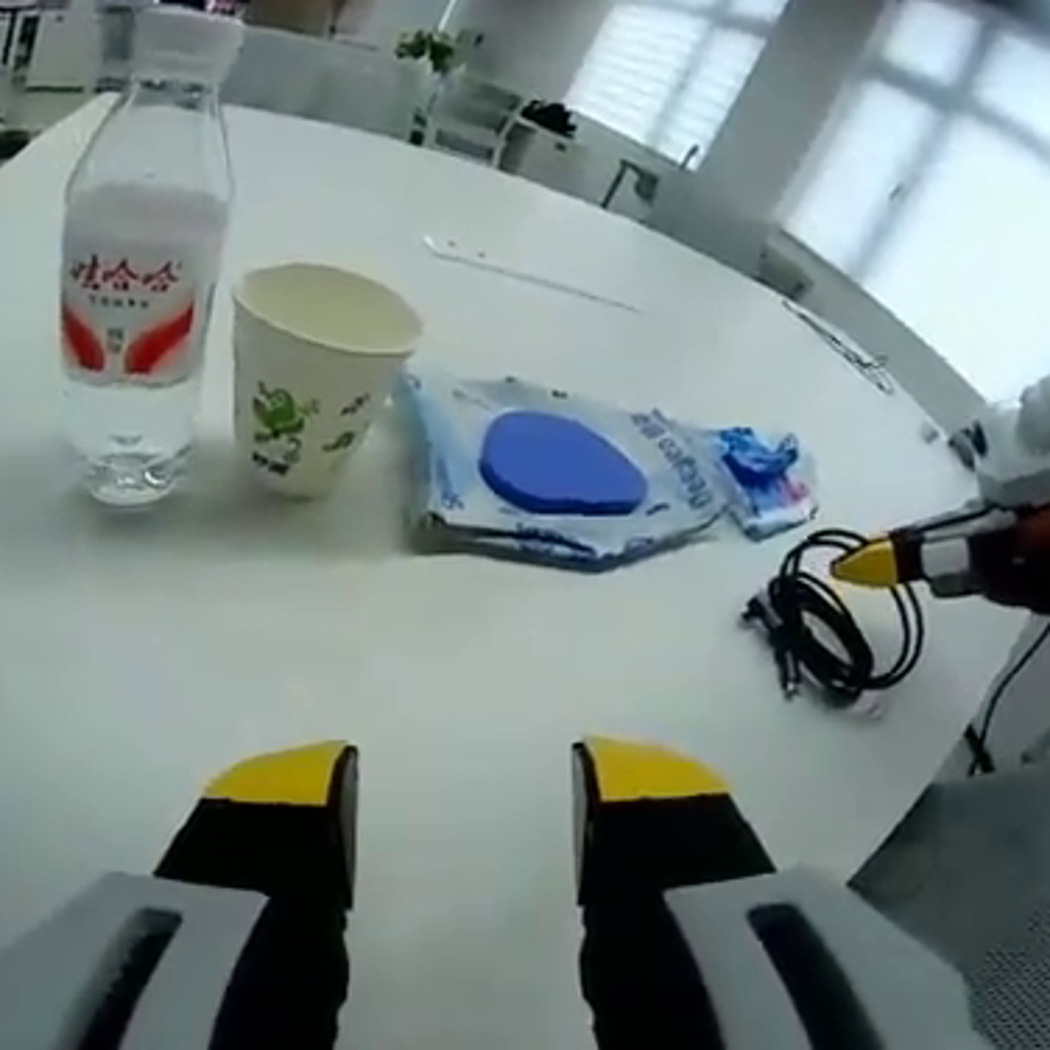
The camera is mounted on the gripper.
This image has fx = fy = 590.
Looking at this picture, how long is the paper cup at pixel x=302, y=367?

approximately 3.7 in

